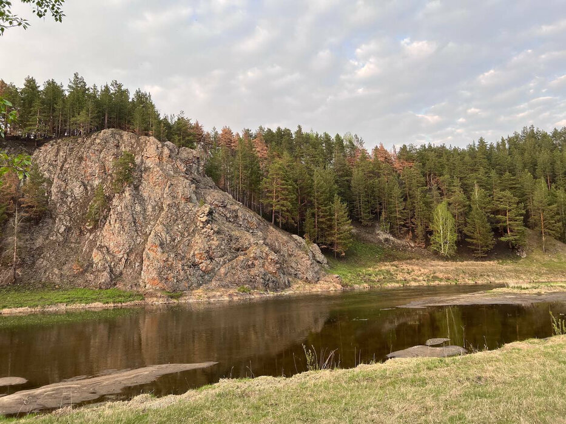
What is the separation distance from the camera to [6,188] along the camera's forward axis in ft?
185

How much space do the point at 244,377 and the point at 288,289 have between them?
4076 cm

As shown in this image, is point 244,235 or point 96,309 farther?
point 244,235

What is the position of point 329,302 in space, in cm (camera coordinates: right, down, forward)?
(649, 1272, 4422)

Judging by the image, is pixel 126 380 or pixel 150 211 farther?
pixel 150 211

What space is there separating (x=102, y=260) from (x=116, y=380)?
4352 cm

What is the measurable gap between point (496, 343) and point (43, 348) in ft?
112

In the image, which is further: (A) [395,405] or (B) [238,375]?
(B) [238,375]

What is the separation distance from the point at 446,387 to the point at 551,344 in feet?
41.1

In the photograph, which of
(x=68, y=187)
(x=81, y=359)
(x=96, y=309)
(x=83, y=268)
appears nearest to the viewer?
(x=81, y=359)

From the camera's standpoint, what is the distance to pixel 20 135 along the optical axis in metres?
75.9

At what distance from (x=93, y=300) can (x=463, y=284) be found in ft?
217

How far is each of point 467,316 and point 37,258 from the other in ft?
217

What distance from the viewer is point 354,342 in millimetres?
23828

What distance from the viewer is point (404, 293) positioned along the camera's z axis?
2020 inches

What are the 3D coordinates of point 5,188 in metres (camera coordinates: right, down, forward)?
(-50.11, -4.16, 56.69)

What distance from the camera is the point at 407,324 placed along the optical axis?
28.8 m

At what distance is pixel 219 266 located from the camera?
56.2 metres

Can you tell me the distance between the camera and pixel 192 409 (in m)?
11.1

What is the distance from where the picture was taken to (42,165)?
2682 inches

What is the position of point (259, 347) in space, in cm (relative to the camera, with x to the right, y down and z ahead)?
(-172, 1012, 2341)

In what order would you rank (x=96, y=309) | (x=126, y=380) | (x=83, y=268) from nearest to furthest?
1. (x=126, y=380)
2. (x=96, y=309)
3. (x=83, y=268)

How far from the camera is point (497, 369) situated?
1392 cm
